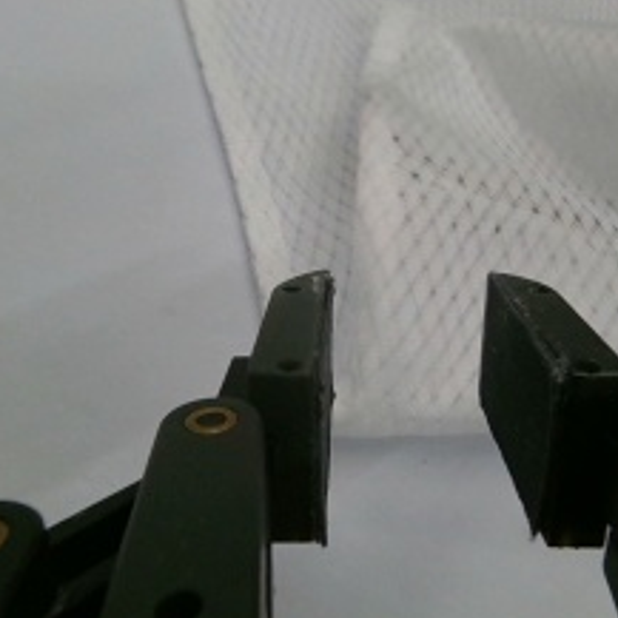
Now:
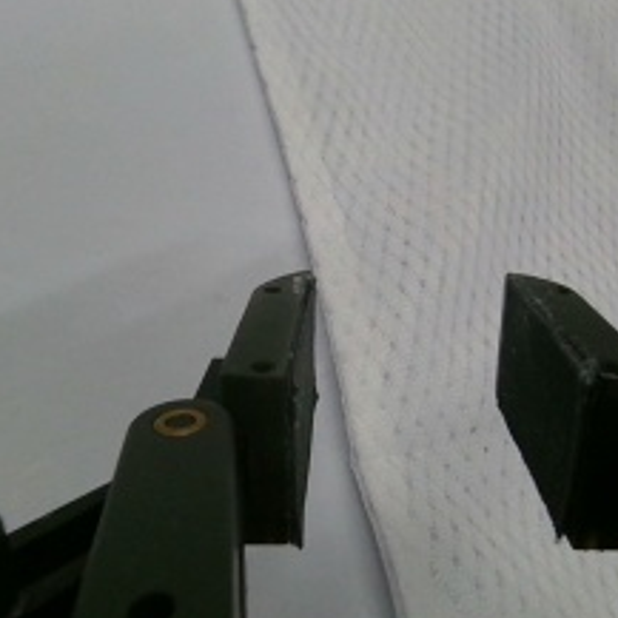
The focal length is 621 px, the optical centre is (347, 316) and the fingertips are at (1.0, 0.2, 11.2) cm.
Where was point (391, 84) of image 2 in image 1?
[328, 98]
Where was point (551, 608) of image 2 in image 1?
[524, 604]
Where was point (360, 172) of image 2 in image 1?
[297, 175]
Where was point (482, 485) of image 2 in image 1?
[446, 480]
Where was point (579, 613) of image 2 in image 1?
[552, 610]
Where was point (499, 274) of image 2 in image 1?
[441, 272]
